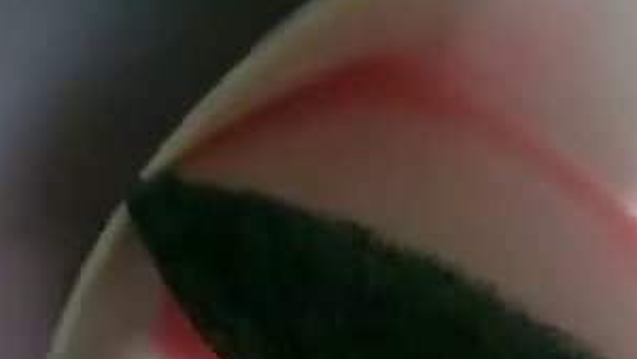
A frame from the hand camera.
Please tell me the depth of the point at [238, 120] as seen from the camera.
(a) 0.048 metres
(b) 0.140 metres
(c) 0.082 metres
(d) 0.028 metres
c
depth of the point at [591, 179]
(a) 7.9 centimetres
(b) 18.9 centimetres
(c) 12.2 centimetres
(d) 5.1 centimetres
a
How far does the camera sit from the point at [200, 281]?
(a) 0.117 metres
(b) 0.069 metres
b
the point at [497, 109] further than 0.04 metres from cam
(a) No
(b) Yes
b
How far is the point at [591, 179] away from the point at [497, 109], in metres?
0.014 metres
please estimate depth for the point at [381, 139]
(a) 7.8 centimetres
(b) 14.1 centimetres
a
